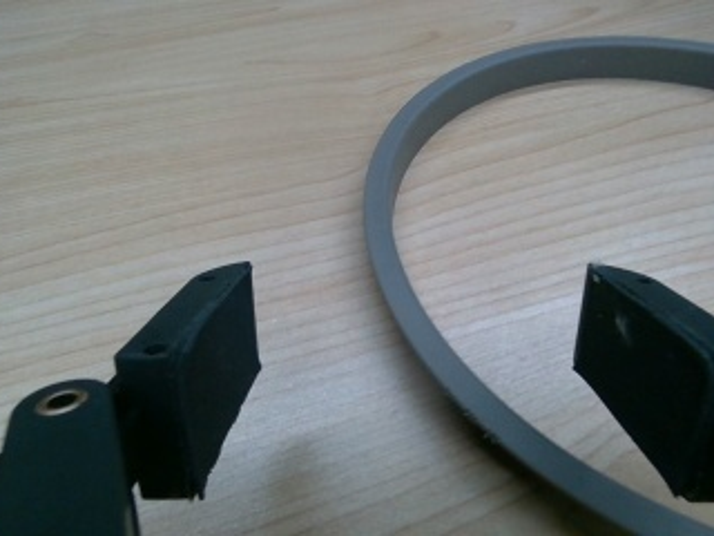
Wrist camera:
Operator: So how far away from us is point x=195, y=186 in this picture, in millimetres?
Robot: About 180 millimetres.
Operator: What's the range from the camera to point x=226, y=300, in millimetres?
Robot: I'd say 83 millimetres.
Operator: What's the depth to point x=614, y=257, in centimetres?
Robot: I'd say 14.9 centimetres.
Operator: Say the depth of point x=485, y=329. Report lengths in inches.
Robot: Roughly 5.3 inches.
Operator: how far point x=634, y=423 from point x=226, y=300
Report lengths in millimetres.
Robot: That's roughly 71 millimetres.
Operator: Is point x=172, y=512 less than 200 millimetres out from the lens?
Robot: yes
